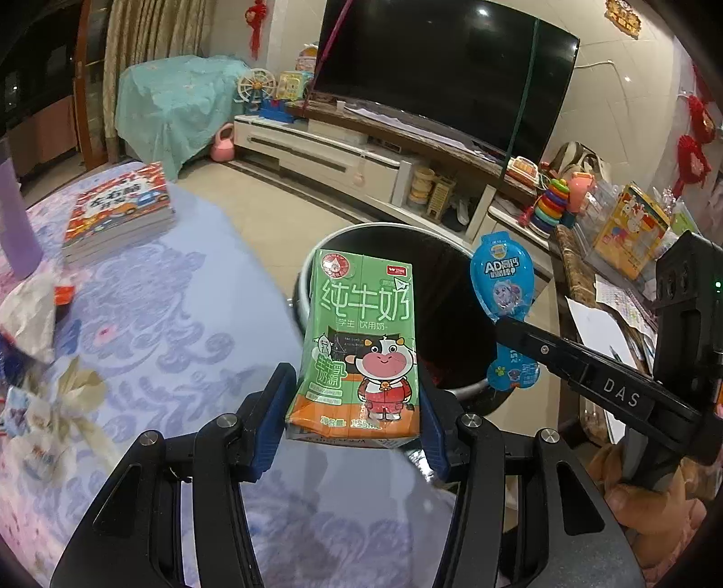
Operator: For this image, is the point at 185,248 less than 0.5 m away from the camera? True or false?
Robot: True.
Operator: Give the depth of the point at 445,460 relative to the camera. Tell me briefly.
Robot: 0.064 m or so.
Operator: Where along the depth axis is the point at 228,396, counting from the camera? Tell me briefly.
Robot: 0.165 m, roughly.
